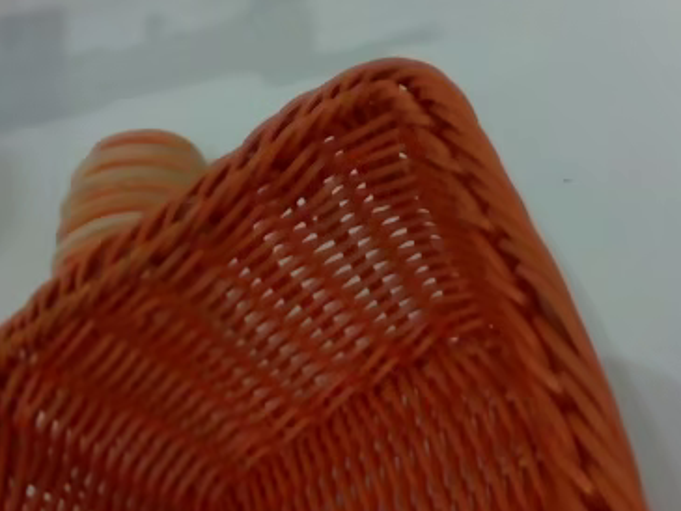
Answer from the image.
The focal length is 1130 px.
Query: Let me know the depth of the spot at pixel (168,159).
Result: around 21 in
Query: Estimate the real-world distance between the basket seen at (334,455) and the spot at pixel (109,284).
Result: around 4 in
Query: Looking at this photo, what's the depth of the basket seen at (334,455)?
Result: around 17 in
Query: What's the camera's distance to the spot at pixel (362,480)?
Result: around 17 in
